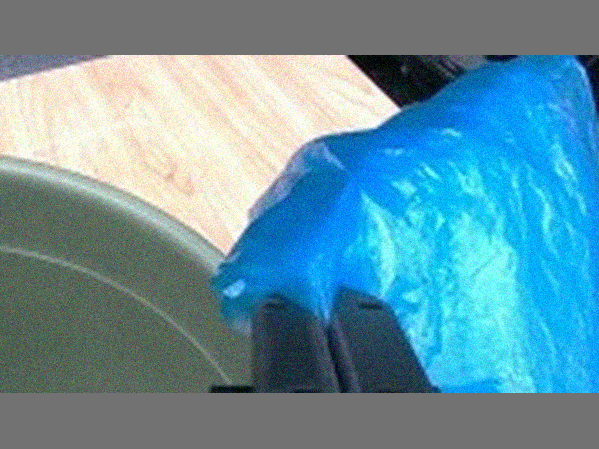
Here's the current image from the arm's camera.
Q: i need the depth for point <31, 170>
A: ~0.212 m
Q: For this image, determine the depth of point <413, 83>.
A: ~1.679 m
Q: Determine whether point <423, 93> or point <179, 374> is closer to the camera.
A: point <179, 374>
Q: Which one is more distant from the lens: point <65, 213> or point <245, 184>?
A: point <245, 184>
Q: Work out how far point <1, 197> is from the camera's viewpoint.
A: ~0.214 m
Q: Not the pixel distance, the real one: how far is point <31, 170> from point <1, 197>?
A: ~0.013 m
